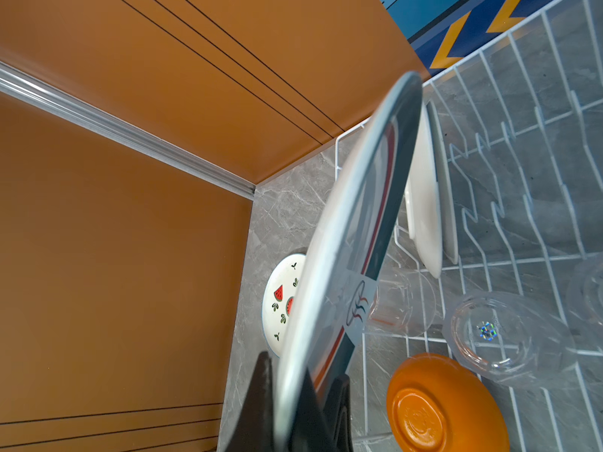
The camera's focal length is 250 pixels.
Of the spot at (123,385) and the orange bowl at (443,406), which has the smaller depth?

orange bowl at (443,406)

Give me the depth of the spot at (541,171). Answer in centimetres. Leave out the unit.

32.4

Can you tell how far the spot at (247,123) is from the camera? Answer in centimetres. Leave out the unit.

62.7

